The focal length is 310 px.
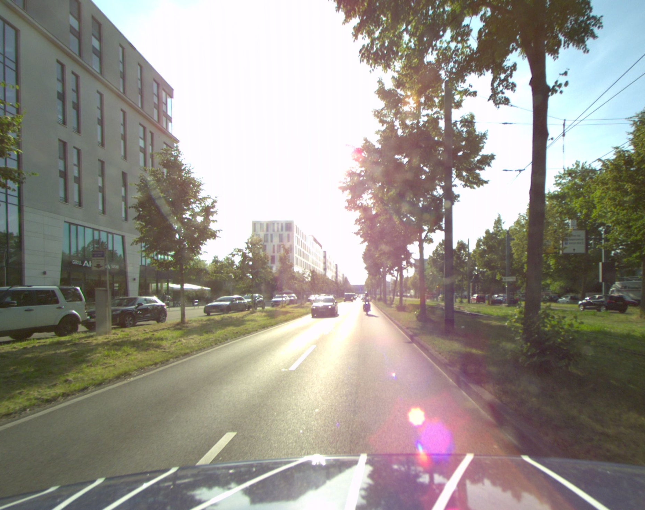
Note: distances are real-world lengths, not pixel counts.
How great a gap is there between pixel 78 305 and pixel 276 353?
29.3 ft

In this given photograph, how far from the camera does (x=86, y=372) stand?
736 centimetres

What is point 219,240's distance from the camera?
1729 centimetres

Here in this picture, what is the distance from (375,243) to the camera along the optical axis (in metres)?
23.5

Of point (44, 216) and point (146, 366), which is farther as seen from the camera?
point (44, 216)

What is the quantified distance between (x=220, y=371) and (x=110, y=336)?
7.43m

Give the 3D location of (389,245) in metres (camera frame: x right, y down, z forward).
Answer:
(5.57, -0.73, 25.21)

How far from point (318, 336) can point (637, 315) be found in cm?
1598

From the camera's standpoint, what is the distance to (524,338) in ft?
15.5

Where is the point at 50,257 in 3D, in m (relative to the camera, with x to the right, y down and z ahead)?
(-18.71, 0.45, 25.07)

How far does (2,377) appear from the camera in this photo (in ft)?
23.2

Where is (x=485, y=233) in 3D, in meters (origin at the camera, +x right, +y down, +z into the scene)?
(18.36, -2.45, 33.58)

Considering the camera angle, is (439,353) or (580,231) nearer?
(439,353)

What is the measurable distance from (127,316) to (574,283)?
245ft

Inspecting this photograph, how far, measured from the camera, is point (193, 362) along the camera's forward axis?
8323 mm

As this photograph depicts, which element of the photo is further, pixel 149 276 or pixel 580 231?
pixel 149 276

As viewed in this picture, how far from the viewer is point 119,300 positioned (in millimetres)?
16842

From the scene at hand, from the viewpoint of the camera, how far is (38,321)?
1161 centimetres

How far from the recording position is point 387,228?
22.0 metres

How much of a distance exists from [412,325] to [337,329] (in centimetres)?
356

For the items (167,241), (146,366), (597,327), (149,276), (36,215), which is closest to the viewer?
(146,366)

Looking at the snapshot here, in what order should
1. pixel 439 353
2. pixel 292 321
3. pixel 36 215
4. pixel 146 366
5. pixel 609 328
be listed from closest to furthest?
1. pixel 439 353
2. pixel 146 366
3. pixel 609 328
4. pixel 292 321
5. pixel 36 215

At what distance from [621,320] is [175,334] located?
69.2ft
